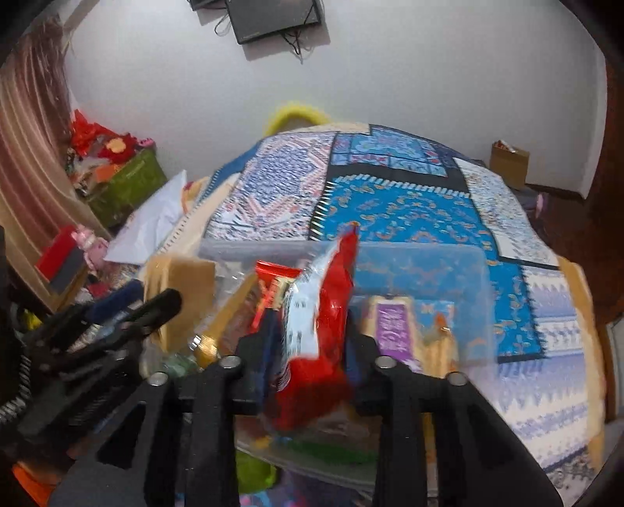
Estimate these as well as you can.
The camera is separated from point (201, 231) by 34.9 cm.
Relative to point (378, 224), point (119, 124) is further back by 84.1 cm.
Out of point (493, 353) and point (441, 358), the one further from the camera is point (441, 358).
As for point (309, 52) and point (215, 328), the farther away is point (309, 52).
